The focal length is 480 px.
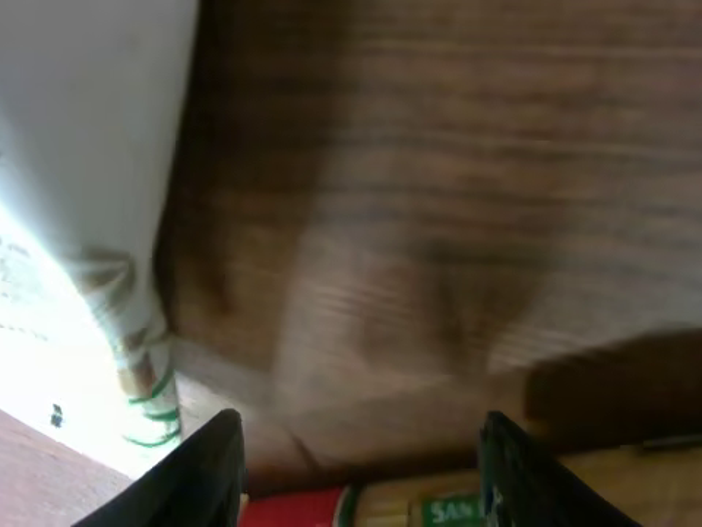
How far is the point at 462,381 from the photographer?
0.104m

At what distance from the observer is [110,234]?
0.082m

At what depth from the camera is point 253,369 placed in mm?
121

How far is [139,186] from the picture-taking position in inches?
3.20

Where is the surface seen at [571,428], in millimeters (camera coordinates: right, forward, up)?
(47, 101, -35)

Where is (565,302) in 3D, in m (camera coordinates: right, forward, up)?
(0.041, 0.090, -0.007)

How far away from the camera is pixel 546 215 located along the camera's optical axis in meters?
0.085

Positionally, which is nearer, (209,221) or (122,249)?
(122,249)

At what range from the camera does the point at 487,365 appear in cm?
10.1

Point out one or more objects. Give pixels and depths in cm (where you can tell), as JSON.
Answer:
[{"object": "tube", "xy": [34, 220], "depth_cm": 7.6}, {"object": "packet", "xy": [448, 510]}]

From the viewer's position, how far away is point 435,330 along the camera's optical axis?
0.101 meters

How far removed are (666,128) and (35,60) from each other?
0.094 m

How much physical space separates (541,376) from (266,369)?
0.212ft

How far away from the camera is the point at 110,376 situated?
0.104 meters

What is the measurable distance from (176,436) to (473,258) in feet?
0.274

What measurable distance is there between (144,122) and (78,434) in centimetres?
8.8

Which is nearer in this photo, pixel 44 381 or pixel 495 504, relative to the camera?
pixel 495 504
